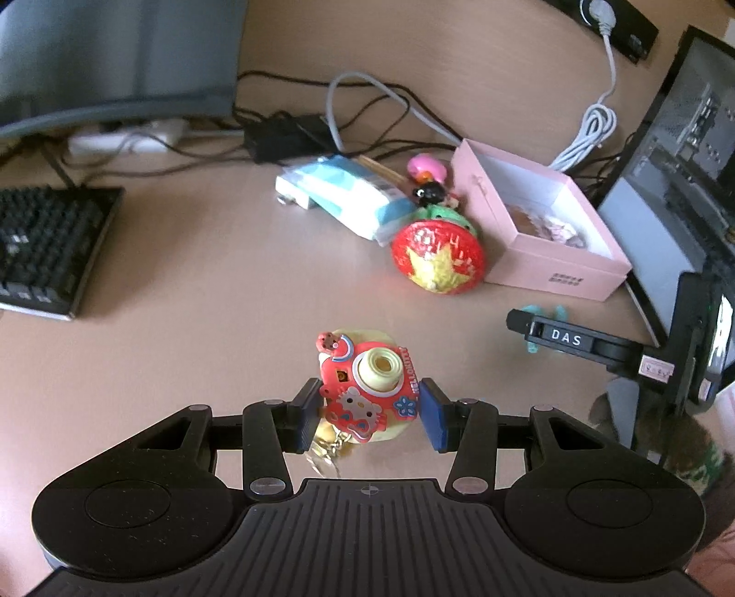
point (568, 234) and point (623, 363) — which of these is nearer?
point (623, 363)

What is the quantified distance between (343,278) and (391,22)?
12.79 inches

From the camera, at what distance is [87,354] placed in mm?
195

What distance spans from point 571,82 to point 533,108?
0.079 metres

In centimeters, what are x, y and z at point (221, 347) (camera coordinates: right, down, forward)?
(-10.6, 3.2, 23.3)

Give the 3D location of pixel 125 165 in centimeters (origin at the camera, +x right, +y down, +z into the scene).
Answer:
(-30.5, -17.3, 32.7)

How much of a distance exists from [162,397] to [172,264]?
0.121 metres

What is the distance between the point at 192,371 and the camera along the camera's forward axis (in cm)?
21.6

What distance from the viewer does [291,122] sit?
37.8 centimetres

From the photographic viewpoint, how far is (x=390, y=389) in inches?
5.47

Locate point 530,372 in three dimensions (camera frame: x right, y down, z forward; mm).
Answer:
(146, 62, 284)

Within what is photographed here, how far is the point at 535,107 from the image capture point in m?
0.408

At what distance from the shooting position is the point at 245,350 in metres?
0.236

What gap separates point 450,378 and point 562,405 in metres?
0.118

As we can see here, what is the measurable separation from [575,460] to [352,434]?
0.303 ft

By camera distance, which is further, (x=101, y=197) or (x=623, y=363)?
(x=101, y=197)

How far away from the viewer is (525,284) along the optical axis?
1.127ft

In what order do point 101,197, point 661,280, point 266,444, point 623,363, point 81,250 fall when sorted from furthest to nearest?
point 661,280 → point 101,197 → point 81,250 → point 623,363 → point 266,444

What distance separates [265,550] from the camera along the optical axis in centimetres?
4.3

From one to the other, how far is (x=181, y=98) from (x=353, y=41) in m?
0.224

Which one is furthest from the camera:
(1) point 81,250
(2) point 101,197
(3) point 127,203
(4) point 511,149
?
(4) point 511,149

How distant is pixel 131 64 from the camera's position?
204 mm

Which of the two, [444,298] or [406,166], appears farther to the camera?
[406,166]
